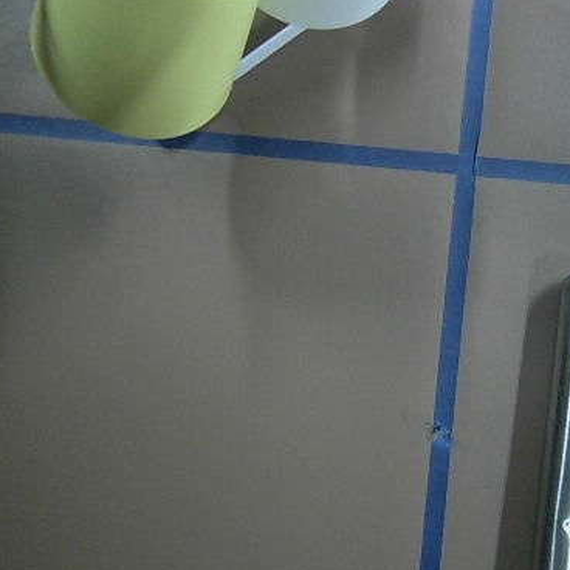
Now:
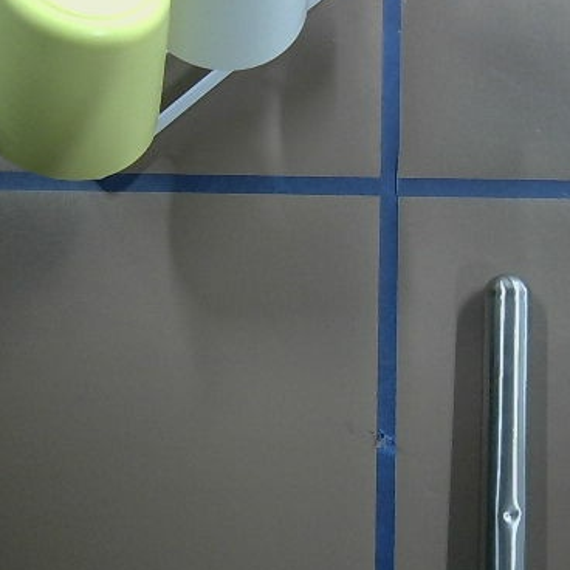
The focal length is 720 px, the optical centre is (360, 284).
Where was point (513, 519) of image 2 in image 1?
out of view
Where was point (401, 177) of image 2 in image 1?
[481, 156]
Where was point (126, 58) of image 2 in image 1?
[217, 10]
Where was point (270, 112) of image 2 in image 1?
[345, 74]
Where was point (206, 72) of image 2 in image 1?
[282, 26]
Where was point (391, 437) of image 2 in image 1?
[448, 430]
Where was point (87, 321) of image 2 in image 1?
[137, 284]
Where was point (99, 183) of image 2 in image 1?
[164, 140]
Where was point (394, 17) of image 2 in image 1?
out of view
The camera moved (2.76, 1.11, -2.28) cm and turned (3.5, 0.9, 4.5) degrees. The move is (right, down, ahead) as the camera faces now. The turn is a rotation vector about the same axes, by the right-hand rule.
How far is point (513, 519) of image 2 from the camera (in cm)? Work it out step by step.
Same point in image 1: out of view, so can't triangulate
Estimated depth ≈ 35.2 cm
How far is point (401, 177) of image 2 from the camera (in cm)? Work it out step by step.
Same point in image 1: (481, 156)
Lens distortion: small
Without the rotation = (481, 156) rotated by (-3.5, -0.9, -4.5) degrees = (460, 193)
Disparity in x = 460 - 401 = 59 px
Pixels from centre = 460 - 360 = 100 px
Depth = (focal length * move right - pixels from centre * move ahead) / disparity = (720 * 2.76 - 100 * (-2.28)) / 59 = (1987.2 - (-228)) / 59 = 2215.2 / 59 = 37.5 cm
